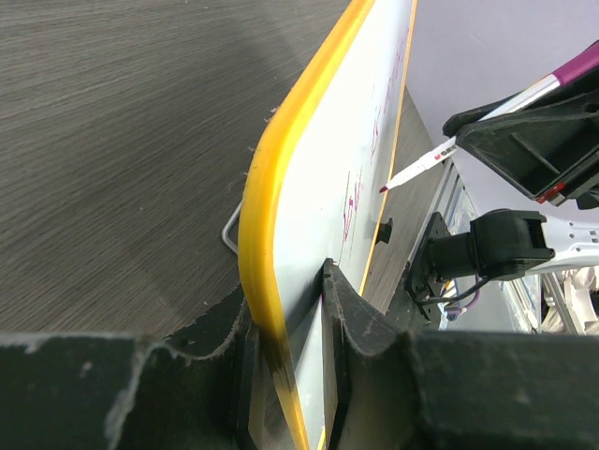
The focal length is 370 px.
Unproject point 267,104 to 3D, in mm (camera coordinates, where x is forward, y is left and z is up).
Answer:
(365, 33, 122)

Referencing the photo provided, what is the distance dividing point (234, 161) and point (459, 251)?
1.152 feet

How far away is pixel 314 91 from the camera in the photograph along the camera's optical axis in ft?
0.342

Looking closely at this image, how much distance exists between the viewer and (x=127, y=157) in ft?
0.793

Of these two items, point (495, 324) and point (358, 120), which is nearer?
point (358, 120)

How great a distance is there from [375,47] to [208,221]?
0.550 feet

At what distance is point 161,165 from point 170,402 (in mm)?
242

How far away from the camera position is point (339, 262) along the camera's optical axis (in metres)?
0.192

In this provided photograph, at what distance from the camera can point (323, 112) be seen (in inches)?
4.40

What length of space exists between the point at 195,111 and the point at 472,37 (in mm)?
559

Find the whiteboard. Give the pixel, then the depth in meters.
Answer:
[323, 169], 0.124 meters

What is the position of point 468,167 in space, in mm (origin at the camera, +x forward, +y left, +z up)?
(767, -352, 125)

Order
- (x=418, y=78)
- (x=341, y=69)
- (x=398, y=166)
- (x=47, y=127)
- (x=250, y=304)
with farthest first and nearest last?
(x=418, y=78), (x=398, y=166), (x=47, y=127), (x=341, y=69), (x=250, y=304)

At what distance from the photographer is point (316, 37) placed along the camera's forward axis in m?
0.476

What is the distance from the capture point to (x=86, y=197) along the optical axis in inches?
8.53

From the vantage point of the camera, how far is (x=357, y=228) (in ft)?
0.785

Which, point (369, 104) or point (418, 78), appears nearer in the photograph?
point (369, 104)

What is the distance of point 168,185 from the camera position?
0.851ft
